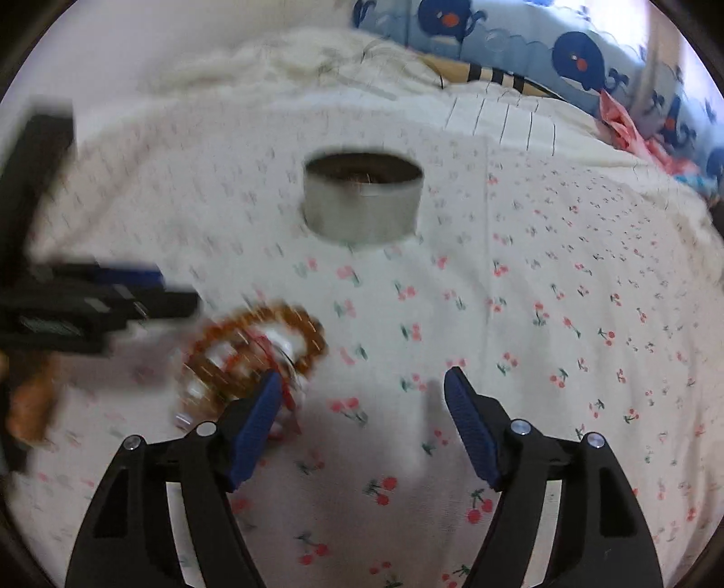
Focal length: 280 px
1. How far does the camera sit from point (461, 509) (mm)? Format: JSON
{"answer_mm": 92}
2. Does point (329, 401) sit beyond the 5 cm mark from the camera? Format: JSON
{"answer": true}
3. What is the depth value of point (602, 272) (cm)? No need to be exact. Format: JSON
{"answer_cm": 18}
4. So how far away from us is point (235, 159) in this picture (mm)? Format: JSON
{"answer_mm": 278}
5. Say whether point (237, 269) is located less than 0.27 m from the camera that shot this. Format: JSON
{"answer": true}
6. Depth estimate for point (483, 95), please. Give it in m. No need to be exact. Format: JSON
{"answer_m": 0.54}
